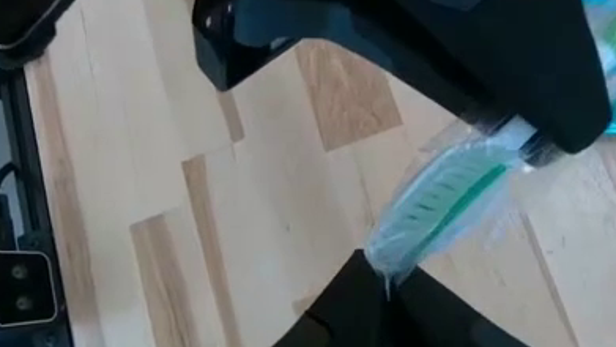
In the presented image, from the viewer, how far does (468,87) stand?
4.08 inches

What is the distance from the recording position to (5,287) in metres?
0.286

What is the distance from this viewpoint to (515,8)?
90 millimetres

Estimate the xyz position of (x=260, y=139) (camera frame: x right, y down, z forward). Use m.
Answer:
(-0.028, -0.020, 0.305)

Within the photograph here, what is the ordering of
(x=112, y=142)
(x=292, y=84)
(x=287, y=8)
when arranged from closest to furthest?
(x=287, y=8), (x=292, y=84), (x=112, y=142)

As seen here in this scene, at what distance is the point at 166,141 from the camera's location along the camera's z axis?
32.3 cm

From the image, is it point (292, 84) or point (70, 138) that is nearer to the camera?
point (292, 84)

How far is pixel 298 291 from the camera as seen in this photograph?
28.3 cm

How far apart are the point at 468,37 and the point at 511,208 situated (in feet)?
0.622

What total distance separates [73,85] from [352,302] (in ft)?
1.071

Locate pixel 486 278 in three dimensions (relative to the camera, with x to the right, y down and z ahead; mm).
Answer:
(91, 54, 257)

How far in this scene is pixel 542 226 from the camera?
0.253m

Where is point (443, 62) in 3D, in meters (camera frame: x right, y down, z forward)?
(0.028, -0.023, 0.105)

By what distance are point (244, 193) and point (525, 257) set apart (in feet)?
0.517

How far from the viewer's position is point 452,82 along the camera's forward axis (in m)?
0.104

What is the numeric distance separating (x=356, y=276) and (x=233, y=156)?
0.227m

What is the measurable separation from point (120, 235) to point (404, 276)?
0.874 feet

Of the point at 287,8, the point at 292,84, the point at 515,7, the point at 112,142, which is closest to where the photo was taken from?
the point at 515,7

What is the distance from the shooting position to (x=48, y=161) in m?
0.344

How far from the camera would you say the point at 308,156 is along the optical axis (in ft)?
0.968

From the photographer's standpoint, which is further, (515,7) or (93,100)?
(93,100)

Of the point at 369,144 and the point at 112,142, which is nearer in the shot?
the point at 369,144
